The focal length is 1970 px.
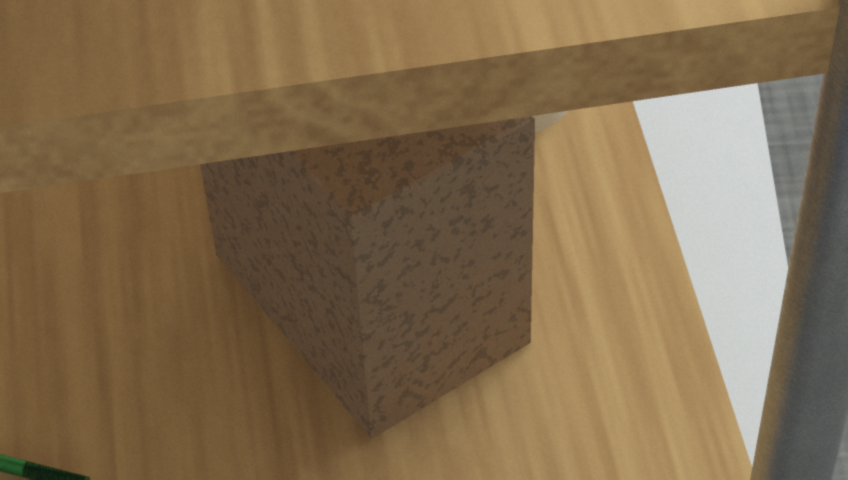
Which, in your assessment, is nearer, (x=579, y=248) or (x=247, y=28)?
(x=247, y=28)

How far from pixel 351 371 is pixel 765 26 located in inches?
7.95

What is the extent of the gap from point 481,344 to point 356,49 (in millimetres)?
201

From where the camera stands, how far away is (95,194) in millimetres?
620

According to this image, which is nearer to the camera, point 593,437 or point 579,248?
point 593,437

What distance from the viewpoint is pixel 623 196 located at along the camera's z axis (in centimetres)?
61.3

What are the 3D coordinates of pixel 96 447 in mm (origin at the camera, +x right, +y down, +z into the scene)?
(-93, 59, 560)

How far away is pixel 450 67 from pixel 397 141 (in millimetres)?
128

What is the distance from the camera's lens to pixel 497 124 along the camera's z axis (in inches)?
19.73

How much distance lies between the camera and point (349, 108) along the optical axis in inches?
14.75

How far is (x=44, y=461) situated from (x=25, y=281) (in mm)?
67

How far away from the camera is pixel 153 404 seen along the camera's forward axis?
1.865 feet

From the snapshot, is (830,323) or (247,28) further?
(830,323)

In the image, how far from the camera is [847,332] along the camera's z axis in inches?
17.44

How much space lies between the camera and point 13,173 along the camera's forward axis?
373 millimetres

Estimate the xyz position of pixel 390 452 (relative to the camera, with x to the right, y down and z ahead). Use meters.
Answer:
(-0.009, 0.060, 0.555)

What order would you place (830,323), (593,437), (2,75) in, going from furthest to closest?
(593,437) > (830,323) > (2,75)

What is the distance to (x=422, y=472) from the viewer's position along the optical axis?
1.808 ft

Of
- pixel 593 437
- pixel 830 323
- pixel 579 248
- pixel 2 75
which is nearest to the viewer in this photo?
pixel 2 75

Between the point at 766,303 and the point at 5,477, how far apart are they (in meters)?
0.235

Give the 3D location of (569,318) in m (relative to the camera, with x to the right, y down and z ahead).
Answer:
(0.043, 0.023, 0.584)

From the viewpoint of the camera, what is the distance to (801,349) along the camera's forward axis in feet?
1.478

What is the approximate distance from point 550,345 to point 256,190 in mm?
103
